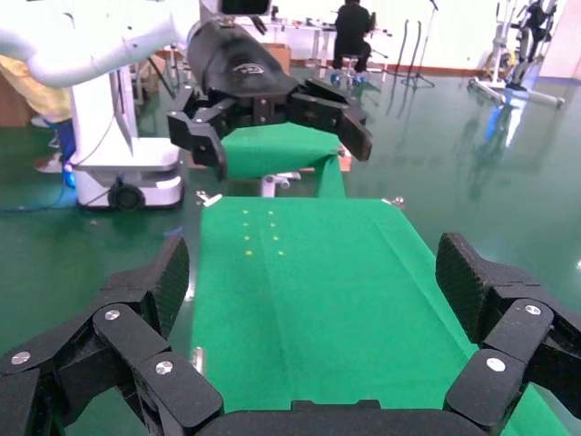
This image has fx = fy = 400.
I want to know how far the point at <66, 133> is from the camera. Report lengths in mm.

2229

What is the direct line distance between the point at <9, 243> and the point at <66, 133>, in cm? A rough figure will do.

74

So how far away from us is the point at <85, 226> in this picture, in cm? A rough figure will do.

193

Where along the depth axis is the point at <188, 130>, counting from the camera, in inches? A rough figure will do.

10

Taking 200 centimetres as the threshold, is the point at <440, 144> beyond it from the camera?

yes

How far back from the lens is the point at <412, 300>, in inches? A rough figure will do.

32

